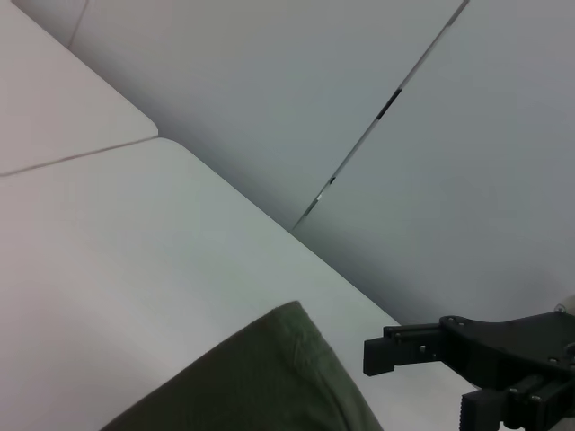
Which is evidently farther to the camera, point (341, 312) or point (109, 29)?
point (109, 29)

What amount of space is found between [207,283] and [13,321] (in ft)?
0.583

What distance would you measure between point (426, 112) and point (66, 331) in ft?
1.426

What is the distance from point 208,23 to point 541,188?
0.427 m

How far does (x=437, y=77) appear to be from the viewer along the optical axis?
59.7 cm

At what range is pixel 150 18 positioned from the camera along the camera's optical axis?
0.691 metres

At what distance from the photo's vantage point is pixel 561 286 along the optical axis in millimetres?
624

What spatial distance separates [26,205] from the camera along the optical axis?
1.483ft

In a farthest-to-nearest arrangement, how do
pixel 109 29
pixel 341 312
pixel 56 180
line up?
pixel 109 29, pixel 341 312, pixel 56 180

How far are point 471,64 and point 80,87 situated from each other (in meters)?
0.445

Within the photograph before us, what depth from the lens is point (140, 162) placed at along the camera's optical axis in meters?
0.600

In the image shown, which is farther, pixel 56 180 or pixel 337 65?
pixel 337 65

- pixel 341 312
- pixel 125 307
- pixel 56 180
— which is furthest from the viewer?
pixel 341 312

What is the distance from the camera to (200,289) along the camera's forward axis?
1.611 ft

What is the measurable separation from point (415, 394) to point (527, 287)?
198 millimetres

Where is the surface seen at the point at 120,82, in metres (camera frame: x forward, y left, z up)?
(0.733, 0.214, 0.183)

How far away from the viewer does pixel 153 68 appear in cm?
71.2

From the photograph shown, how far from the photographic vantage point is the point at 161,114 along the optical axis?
28.62 inches

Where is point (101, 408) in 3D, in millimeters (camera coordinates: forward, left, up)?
(349, 114, -120)

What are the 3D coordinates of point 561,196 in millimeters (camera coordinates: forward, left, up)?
(594, -300, 25)

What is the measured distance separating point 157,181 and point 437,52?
1.084ft

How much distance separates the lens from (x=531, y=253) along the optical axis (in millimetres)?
624

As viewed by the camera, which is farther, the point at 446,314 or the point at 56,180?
the point at 446,314
